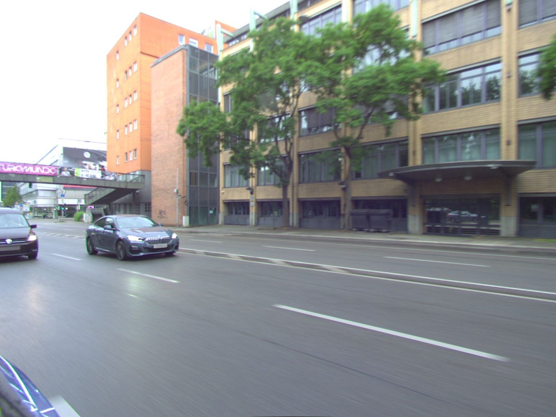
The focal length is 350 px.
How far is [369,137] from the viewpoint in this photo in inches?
1070

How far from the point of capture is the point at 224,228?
1449 inches

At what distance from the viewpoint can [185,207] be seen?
126ft

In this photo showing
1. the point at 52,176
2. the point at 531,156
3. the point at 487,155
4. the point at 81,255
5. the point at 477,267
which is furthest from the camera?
the point at 52,176

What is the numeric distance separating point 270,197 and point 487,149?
65.1ft

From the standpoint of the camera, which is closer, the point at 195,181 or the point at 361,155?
the point at 361,155

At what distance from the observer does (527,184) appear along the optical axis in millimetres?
19730

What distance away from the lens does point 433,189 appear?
77.7 feet

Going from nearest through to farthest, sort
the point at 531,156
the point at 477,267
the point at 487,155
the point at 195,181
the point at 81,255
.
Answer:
1. the point at 477,267
2. the point at 81,255
3. the point at 531,156
4. the point at 487,155
5. the point at 195,181

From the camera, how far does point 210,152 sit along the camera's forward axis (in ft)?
94.4

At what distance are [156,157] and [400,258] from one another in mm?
37273

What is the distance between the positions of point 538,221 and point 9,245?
25.9 metres

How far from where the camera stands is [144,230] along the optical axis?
12655mm

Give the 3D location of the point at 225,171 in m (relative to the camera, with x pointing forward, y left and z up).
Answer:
(40.89, 6.08, 4.21)

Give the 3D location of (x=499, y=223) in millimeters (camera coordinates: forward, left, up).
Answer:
(21263, -13956, -902)

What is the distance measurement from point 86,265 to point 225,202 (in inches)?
1194

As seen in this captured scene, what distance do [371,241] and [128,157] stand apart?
1715 inches

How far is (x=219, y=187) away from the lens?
41.3 meters

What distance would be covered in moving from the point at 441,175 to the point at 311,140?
501 inches

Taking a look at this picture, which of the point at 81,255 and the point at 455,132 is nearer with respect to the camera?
the point at 81,255

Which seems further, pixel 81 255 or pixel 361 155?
pixel 361 155

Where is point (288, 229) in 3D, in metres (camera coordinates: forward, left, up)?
(26.83, -0.86, -1.59)

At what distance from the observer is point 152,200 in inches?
1698
